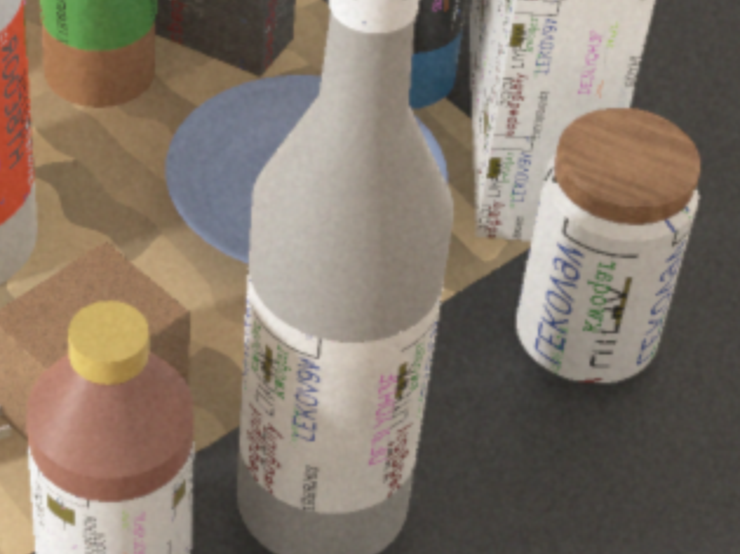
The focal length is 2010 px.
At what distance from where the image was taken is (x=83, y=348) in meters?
0.738

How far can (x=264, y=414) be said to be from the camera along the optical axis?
0.812 meters

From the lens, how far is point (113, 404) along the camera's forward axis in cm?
75.1

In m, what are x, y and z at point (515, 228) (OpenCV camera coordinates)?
(0.072, -0.024, 1.003)

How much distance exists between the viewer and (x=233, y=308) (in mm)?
964

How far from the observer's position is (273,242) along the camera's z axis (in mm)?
740

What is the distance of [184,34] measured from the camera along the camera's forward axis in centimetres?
108.0

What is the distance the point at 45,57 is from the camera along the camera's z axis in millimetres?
1047

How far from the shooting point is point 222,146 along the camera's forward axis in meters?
1.024

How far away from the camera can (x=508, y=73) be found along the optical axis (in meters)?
0.927
